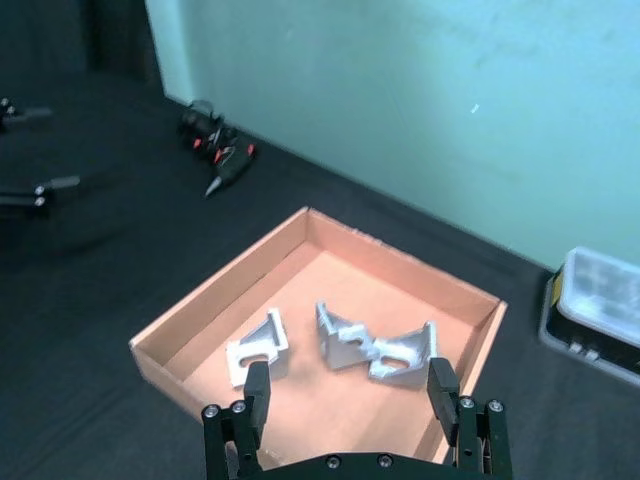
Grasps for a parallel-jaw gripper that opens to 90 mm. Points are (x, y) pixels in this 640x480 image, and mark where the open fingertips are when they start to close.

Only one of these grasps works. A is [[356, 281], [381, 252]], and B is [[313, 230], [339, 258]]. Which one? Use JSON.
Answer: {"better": "A", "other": "finger_hits_object"}

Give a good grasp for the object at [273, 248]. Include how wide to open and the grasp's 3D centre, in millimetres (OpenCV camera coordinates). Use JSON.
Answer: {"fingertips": [[436, 392], [475, 417]], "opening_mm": 30, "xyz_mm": [97, 116, 277]}

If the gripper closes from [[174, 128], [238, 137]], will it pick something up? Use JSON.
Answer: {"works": true}

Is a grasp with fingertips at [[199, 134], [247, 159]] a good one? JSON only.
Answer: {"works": false, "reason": "finger_hits_object"}

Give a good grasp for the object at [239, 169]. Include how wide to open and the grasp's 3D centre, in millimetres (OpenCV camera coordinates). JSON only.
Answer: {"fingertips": [[187, 152], [254, 141]], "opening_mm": 90, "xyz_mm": [-126, -123, 511]}

